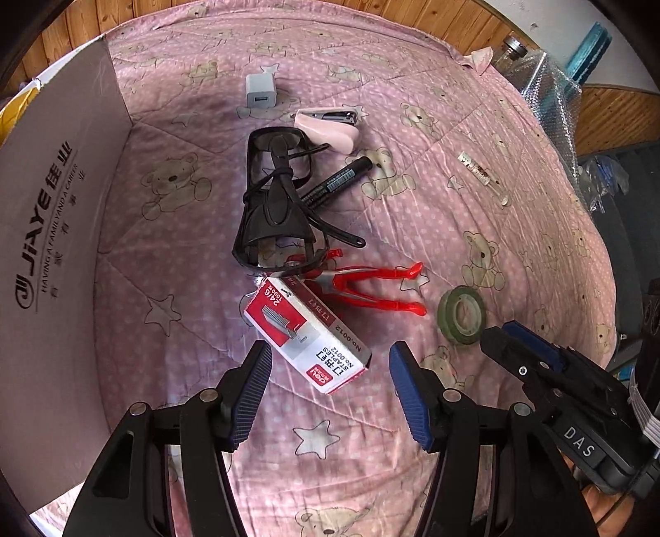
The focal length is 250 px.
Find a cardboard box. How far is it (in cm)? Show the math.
Location: (299, 325)
Edge pixels: (260, 287), (352, 379)
Apparent span = √((352 - 260)² + (379 - 287)²) = 130 px
Real span ≈ 7.0 cm
Depth = focal length · real span / apparent span = 250 · 7.0 / 130 = 13.5 cm
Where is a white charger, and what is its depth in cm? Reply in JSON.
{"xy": [260, 84], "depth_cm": 19.1}
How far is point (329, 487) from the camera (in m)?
0.126
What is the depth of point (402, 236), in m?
0.195
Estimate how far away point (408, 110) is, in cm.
25.5
